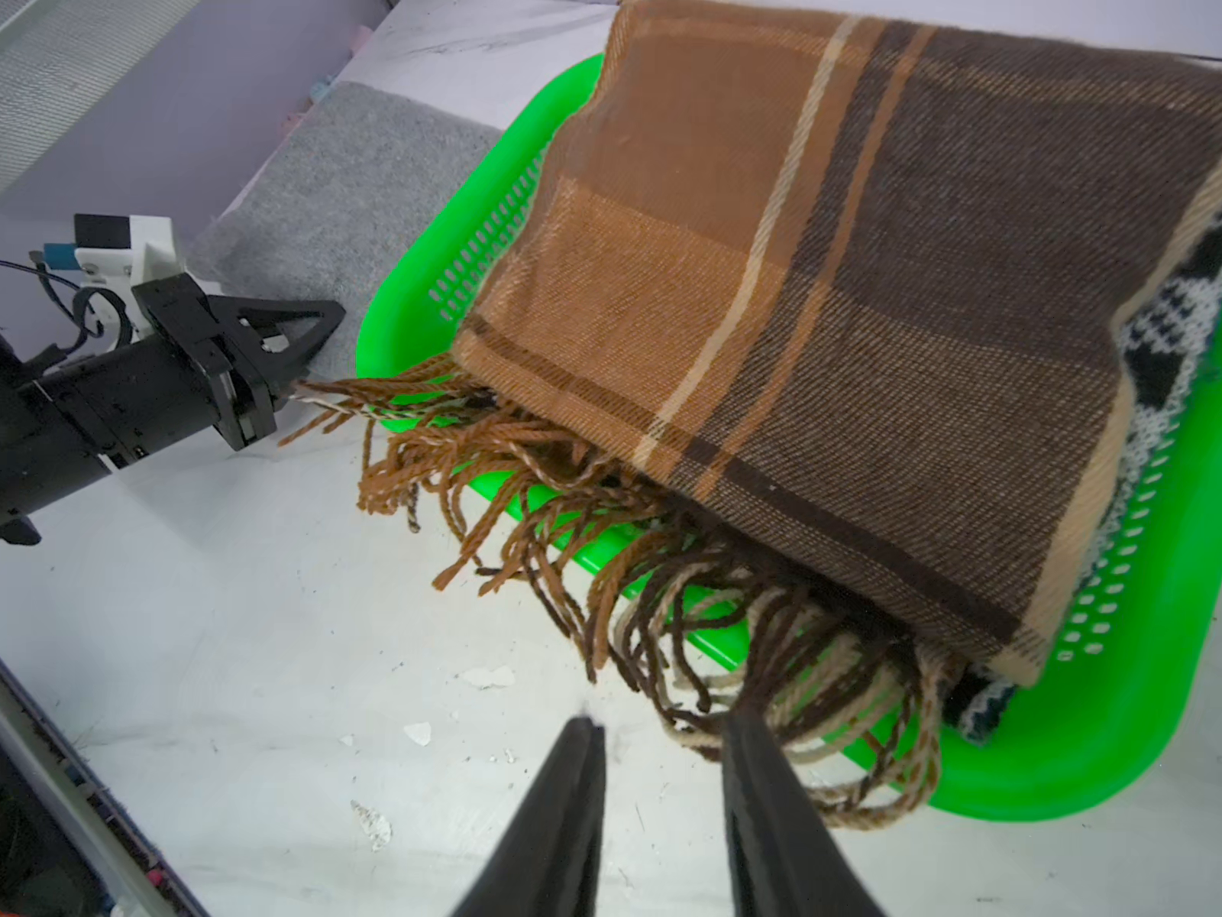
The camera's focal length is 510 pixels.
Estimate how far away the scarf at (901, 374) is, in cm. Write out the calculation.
Physical size ≈ 26.7 cm
Edges: (540, 179), (1113, 489)
Size in the image = √((1113 − 540)² + (489 − 179)²) = 651 px
Depth = focal length × physical size / size in the image = 510 × 26.7 / 651 = 20.9 cm
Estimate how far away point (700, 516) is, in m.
0.218
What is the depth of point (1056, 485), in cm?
16.8
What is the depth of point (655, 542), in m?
0.207
